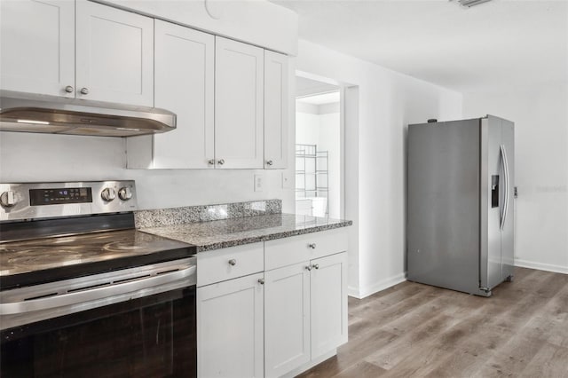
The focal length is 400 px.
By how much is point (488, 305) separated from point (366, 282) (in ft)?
3.69

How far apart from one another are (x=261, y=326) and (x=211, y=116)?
1203 mm

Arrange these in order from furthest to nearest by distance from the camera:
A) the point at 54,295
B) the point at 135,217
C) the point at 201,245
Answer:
the point at 135,217 → the point at 201,245 → the point at 54,295

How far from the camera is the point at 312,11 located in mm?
2766

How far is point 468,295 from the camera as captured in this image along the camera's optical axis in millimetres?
3973

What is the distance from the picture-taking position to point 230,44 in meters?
2.39

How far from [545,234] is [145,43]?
5179mm

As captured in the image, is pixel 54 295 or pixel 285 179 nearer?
pixel 54 295

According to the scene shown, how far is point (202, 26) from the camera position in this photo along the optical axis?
7.34 ft

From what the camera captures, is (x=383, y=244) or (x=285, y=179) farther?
(x=383, y=244)

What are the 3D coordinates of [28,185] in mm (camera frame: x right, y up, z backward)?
(-1205, 15, -1877)

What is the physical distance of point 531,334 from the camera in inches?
120

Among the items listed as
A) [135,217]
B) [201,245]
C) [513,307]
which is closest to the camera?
[201,245]

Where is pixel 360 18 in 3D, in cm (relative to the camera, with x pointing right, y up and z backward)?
(56, 124, -289)

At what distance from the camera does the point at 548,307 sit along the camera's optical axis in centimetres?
365

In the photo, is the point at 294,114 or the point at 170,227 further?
the point at 294,114

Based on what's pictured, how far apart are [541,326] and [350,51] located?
2814 mm

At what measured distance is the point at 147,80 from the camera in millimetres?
2027

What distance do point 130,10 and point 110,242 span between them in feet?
3.74

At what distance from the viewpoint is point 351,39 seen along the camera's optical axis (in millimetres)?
3318

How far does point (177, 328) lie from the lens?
1.76 metres

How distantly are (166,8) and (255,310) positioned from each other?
1646 mm

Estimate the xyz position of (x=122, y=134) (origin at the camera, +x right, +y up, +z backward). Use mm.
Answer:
(-865, 293, -2135)
